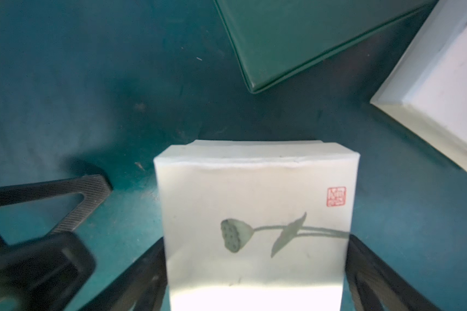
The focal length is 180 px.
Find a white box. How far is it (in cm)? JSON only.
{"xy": [255, 223], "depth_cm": 8.0}
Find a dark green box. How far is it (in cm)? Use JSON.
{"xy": [303, 32], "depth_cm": 8.1}
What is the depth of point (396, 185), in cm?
12.7
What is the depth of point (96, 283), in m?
0.155
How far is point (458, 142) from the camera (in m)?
0.087
